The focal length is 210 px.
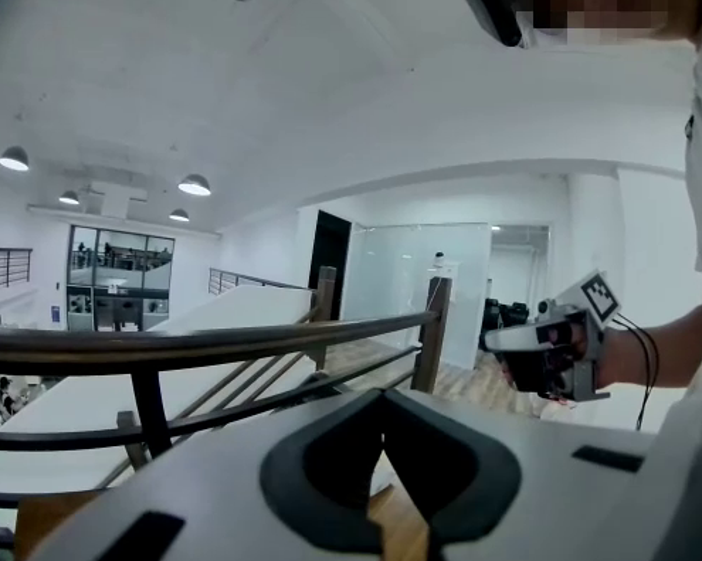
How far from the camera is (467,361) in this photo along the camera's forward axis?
2.98m

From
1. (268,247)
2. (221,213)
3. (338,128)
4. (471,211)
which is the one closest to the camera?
(338,128)

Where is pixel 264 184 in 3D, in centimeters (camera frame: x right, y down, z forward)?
(-160.4, -174.5, 364.1)

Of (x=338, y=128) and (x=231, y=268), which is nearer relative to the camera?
(x=338, y=128)

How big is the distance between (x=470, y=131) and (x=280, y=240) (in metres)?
3.32

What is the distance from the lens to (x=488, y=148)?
1254mm

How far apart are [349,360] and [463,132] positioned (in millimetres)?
3124

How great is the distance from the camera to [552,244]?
2.27 meters

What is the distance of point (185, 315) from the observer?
1588 mm

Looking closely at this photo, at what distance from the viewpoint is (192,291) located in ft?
19.83

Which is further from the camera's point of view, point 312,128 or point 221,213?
point 221,213

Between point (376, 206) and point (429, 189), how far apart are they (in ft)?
3.93

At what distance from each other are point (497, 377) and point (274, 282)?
389.8 centimetres

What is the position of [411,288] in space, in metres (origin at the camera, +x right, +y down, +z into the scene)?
(1.106, 0.141, 3.765)

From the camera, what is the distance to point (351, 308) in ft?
15.00

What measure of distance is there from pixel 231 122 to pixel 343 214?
8.531ft

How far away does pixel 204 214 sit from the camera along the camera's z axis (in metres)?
5.64

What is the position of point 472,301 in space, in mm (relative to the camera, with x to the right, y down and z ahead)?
(1913, 325, 3027)

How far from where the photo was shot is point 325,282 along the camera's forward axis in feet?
8.30

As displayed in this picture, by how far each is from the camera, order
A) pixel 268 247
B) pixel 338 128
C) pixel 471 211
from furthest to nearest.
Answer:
pixel 268 247 > pixel 471 211 > pixel 338 128

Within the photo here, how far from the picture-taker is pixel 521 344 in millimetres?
180

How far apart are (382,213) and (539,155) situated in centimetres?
344.4

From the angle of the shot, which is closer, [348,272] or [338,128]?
[338,128]
